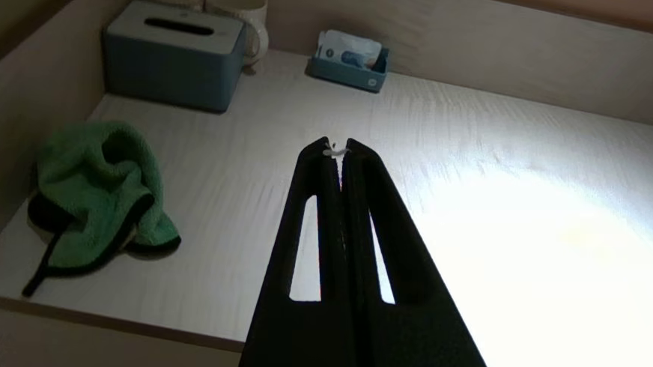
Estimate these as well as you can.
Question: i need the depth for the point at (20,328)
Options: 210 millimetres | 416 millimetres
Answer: 416 millimetres

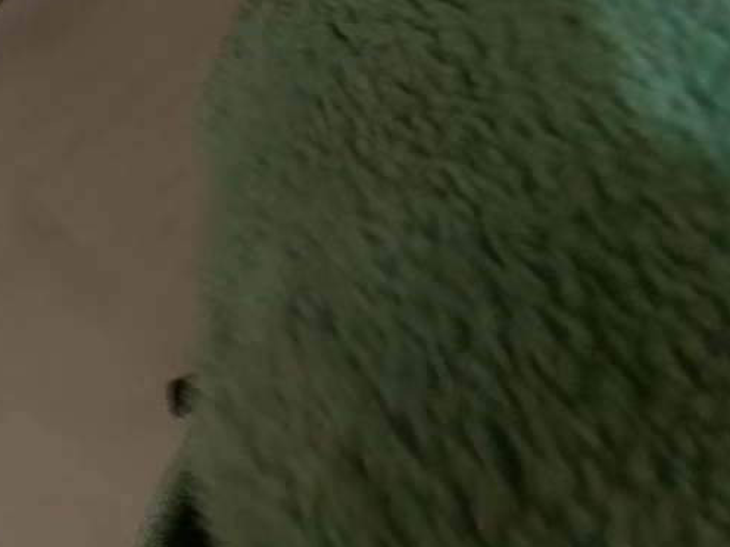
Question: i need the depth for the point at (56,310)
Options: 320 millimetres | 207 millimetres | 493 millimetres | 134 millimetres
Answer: 207 millimetres

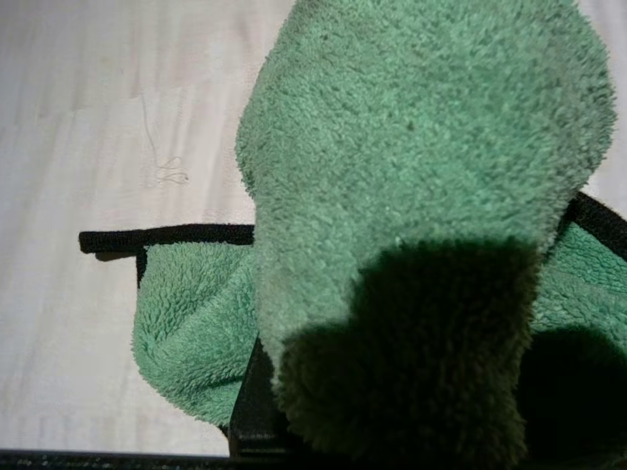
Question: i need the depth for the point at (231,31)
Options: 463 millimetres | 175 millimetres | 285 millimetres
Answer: 175 millimetres

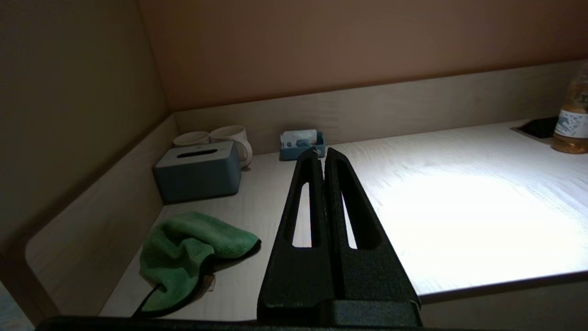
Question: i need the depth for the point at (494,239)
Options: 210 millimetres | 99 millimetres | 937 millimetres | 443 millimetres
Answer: 443 millimetres

